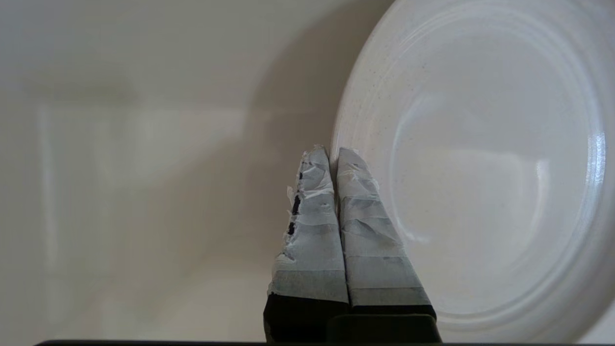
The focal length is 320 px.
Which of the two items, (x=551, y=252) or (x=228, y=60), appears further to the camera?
(x=551, y=252)

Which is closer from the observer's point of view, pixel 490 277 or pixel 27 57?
pixel 27 57

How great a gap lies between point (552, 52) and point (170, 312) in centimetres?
26.7

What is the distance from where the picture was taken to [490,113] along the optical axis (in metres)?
0.185

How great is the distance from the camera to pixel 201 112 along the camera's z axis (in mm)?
176

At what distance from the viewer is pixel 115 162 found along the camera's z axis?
17.6cm

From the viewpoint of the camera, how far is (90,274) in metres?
0.184

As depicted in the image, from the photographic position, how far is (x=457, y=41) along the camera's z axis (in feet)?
0.549

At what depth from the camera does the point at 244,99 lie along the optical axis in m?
0.177

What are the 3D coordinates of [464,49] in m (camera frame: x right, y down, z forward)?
(0.083, -0.065, 0.170)

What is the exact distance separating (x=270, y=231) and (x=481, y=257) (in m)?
0.130

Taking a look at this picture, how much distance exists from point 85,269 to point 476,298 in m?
0.232

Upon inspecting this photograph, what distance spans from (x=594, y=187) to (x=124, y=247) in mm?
288

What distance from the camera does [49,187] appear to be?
17.5 cm

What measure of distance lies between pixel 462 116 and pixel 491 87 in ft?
0.074

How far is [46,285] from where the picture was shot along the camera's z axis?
0.600 ft

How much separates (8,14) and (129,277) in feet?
0.496

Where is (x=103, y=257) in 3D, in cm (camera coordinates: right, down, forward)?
(-11.9, 4.9, 18.3)

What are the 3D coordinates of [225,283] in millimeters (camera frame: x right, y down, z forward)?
(-49, 67, 192)

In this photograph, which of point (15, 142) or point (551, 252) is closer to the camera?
point (15, 142)

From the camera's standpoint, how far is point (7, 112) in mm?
168
